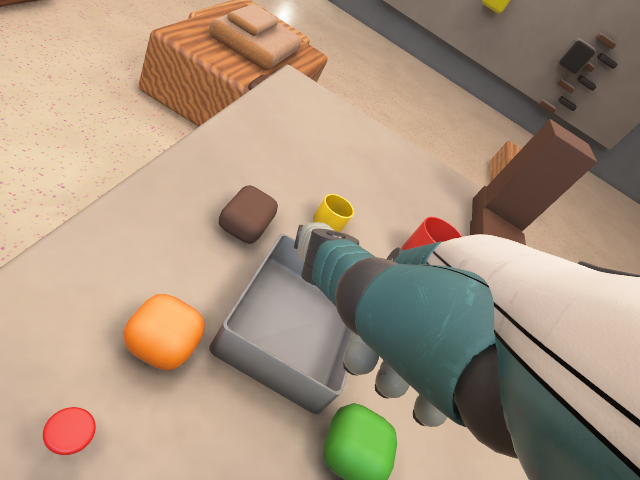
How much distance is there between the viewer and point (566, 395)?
0.062 meters

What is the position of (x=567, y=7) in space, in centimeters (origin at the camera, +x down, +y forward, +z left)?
(-231.3, 449.0, -246.2)

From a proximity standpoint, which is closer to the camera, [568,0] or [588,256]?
[588,256]

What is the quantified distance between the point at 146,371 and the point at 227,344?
0.298 feet

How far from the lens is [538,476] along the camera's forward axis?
0.218 feet

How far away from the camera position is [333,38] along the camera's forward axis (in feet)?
14.377

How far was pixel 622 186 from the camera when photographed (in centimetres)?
544.2

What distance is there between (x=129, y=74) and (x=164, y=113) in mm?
330

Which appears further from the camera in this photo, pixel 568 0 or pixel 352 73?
pixel 568 0

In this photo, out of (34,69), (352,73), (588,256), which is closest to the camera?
(34,69)

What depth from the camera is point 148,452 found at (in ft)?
1.457

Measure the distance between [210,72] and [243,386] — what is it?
1938 millimetres

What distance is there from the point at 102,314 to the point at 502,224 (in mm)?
878

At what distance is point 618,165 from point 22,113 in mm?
5888

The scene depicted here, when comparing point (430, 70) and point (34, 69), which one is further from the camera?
point (430, 70)

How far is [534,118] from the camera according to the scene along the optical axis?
5300 millimetres

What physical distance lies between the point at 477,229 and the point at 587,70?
4.775m

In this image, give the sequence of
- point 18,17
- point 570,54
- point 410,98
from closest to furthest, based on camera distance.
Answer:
point 18,17 < point 410,98 < point 570,54

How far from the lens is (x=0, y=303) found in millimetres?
474

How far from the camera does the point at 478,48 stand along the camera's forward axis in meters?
4.910

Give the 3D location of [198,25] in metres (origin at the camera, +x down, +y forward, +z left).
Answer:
(-1.132, 2.382, 0.641)

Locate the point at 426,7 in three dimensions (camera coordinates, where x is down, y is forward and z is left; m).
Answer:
(-2.491, 4.835, -1.141)

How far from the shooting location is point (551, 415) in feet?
0.205
